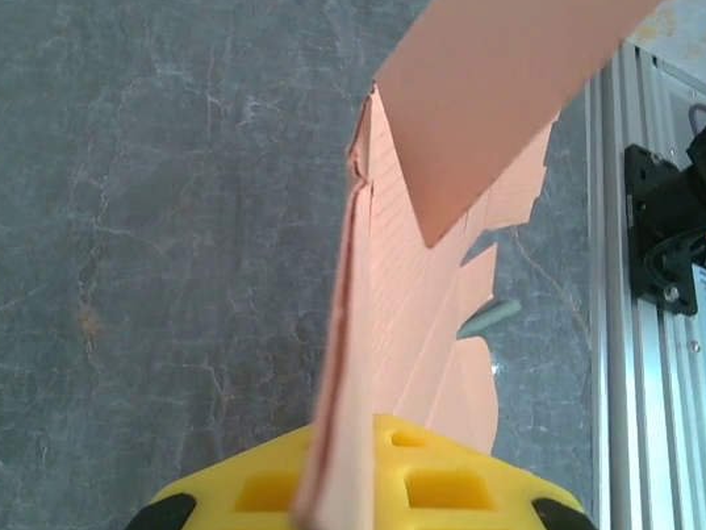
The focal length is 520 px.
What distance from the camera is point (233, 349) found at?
0.325m

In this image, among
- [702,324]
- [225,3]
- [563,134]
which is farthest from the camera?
[563,134]

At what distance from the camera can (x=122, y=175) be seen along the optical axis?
1.147 feet

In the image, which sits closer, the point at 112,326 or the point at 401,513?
the point at 401,513

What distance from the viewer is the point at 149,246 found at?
335mm

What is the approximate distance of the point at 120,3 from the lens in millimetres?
414

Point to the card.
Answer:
(401, 313)

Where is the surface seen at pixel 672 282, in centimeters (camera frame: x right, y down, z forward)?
(30.3, 1.6, 48.6)

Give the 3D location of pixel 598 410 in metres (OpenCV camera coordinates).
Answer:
(0.192, 0.114, 0.404)

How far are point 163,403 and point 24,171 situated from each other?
174 mm

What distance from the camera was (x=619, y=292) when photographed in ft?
1.551

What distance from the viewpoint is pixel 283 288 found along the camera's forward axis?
0.355 meters

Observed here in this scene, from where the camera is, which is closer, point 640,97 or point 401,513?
point 401,513

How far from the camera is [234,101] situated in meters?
0.411

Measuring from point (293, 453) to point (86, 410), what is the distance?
0.251m

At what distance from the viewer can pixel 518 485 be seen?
67 millimetres

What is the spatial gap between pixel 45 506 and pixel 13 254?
5.60 inches

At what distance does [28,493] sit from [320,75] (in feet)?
1.217
